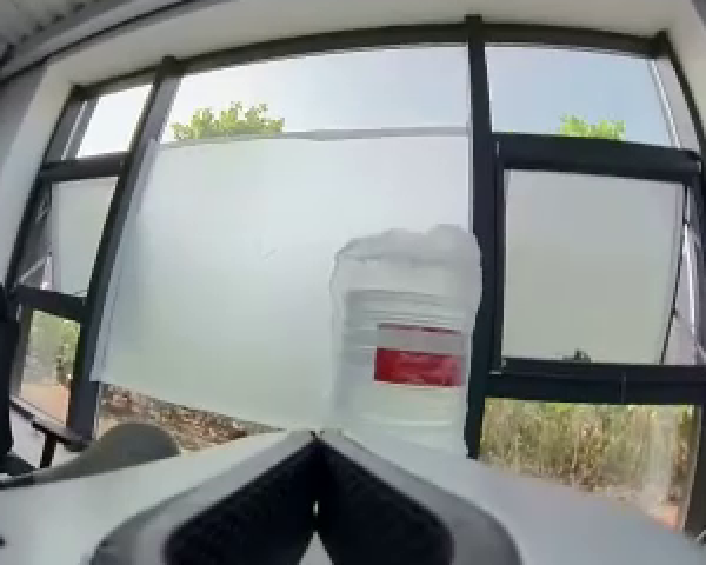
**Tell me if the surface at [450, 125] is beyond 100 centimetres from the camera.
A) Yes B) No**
A

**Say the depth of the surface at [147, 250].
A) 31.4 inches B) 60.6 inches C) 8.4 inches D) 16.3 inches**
B

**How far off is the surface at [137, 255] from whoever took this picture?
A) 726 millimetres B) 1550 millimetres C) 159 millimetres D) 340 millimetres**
B

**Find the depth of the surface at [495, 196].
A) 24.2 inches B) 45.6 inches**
B

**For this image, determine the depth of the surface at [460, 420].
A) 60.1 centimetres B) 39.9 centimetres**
A

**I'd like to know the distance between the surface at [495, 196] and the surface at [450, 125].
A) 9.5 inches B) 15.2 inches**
B

